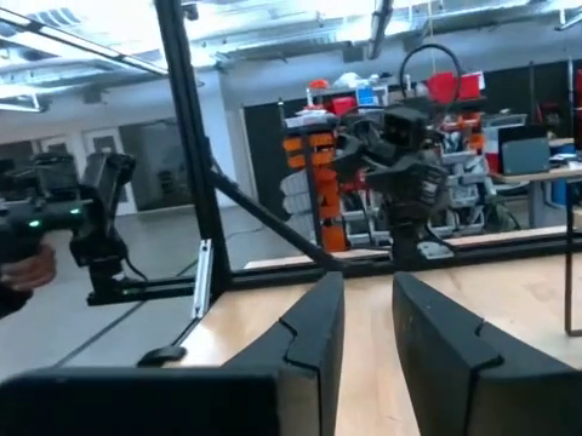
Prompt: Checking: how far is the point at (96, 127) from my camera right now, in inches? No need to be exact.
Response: 201 inches

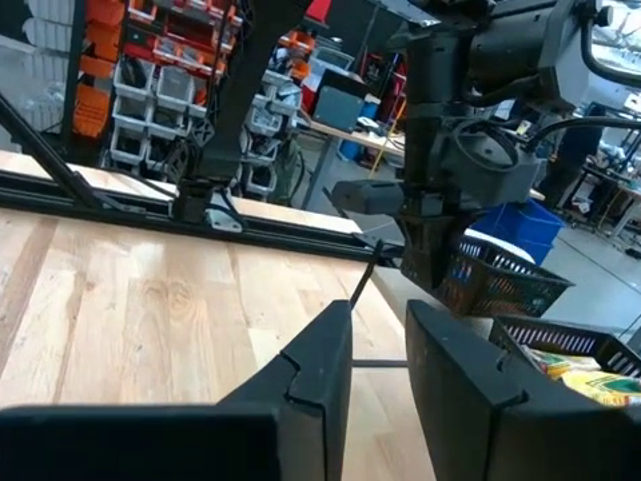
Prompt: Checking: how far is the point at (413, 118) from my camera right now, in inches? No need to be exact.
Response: 13 inches

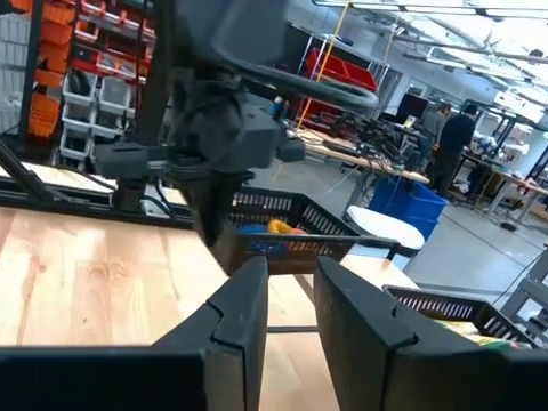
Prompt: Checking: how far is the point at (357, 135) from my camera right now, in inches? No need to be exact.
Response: 124 inches

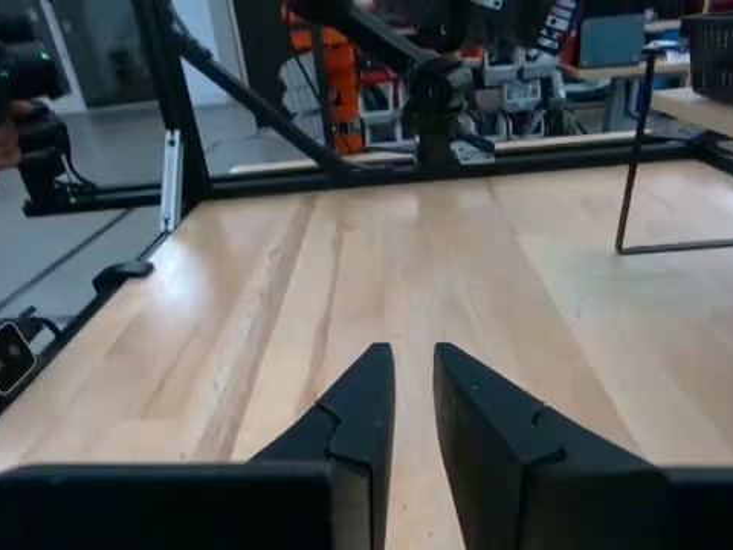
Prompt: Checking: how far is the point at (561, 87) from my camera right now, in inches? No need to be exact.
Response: 89 inches

